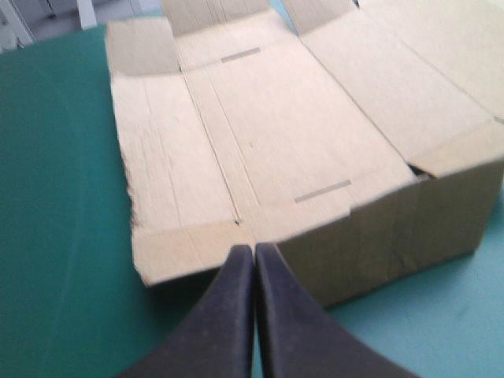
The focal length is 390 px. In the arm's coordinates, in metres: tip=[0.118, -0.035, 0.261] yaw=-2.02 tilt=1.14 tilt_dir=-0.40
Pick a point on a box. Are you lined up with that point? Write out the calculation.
Box: pixel (320, 142)
Spot straight below the gripper: below the picture
Offset right in the picture ≈ 0.058 m
Offset up in the picture ≈ 0.250 m
Picture right, in the arm's axes = (cos(yaw), sin(yaw)) = (cos(-2.02), sin(-2.02)) = (-0.434, -0.901)
Picture up, in the arm's axes = (-sin(yaw), cos(yaw)) = (0.901, -0.434)
Move = offset right × picture right + offset up × picture up = 0.058 × (-0.434, -0.901) + 0.250 × (0.901, -0.434) = (0.200, -0.161) m
Goal = tip + move = (0.118, -0.035) + (0.200, -0.161) = (0.318, -0.196) m
Length of the move = √(0.200² + (-0.161)²) = 0.257 m
Lined up (within 0.02 m)? 0.257 ≥ 0.02, so no
